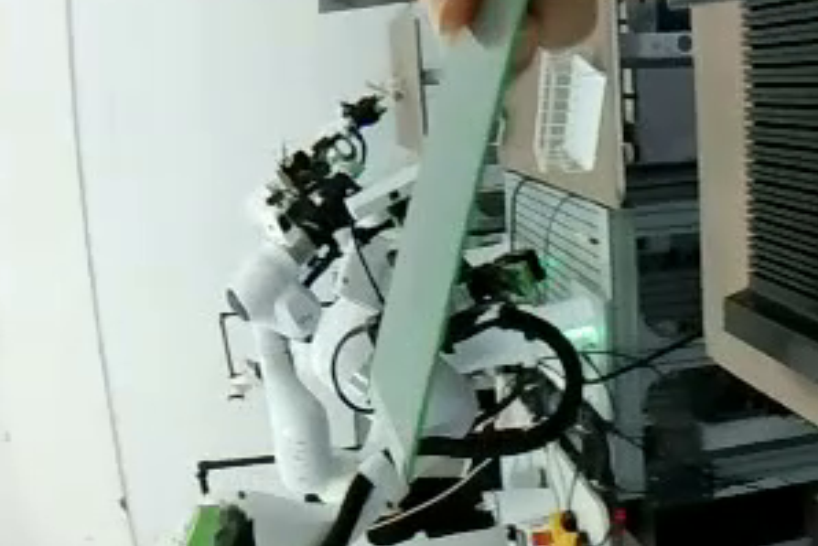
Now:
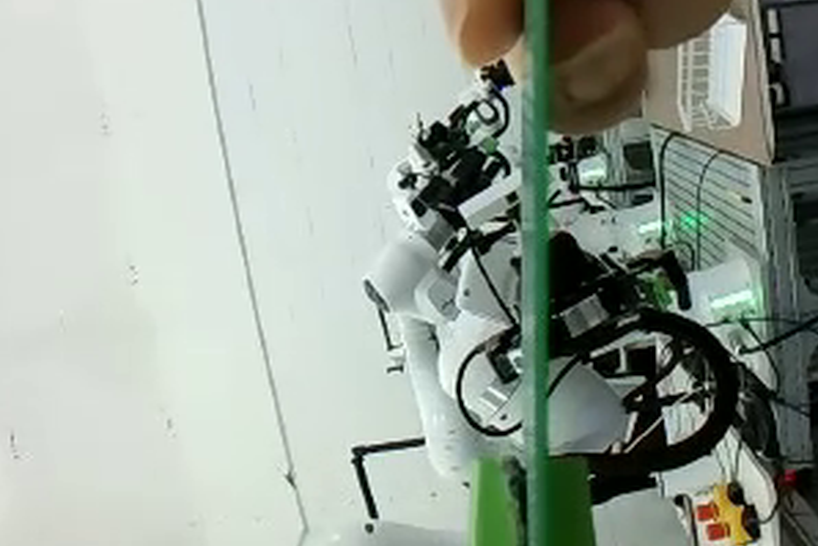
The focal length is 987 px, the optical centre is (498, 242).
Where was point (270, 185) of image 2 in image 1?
[123, 205]
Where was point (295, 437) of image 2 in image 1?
[129, 463]
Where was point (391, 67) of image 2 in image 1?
[251, 98]
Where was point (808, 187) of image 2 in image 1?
[653, 233]
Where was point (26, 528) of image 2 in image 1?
out of view
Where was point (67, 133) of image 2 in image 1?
out of view
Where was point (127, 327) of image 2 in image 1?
out of view
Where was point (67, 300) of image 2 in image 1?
out of view
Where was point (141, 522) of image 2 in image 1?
out of view
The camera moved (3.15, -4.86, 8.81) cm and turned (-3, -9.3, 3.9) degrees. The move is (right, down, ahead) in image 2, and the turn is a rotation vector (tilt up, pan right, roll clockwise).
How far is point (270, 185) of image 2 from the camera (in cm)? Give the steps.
Same point in image 1: (123, 205)
Lens distortion: too large to triangulate
Estimated depth ≈ 490.1 cm
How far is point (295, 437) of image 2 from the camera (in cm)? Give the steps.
Same point in image 1: (129, 463)
Lens distortion: too large to triangulate
Estimated depth ≈ 525.3 cm
